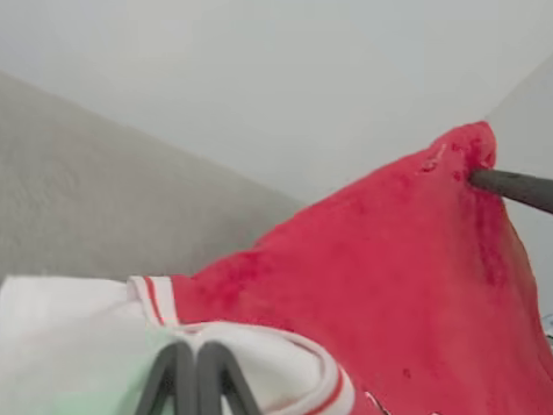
Prompt: So how far away from us is the spot at pixel 349,14 in this picture? Measure in centimetres.
Response: 56.4 cm.

Prompt: So how far away from us is the spot at pixel 11,322 in this picture? Measure in centimetres.
Response: 18.7 cm.

Prompt: So how far away from us is the spot at pixel 214,74 in this picture? Measure in centimetres.
Response: 55.3 cm.

Prompt: So how far away from us is the spot at pixel 256,43 in this picture? Measure in centimetres.
Response: 54.6 cm.

Prompt: So how far away from us is the spot at pixel 146,65 in this picture? Measure in centimetres.
Response: 51.8 cm.

